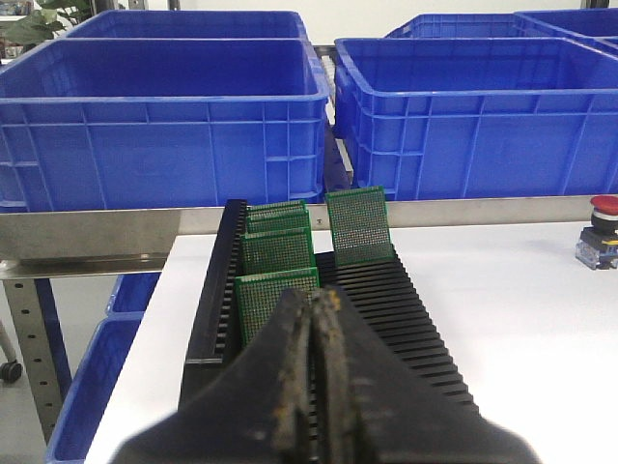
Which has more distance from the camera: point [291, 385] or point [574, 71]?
point [574, 71]
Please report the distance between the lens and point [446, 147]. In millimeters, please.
594 millimetres
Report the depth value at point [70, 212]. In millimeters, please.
580 millimetres
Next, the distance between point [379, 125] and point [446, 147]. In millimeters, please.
93 millimetres
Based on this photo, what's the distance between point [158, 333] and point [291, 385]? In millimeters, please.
380 millimetres
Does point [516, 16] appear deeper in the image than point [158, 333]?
yep
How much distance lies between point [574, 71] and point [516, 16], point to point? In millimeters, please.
349 millimetres
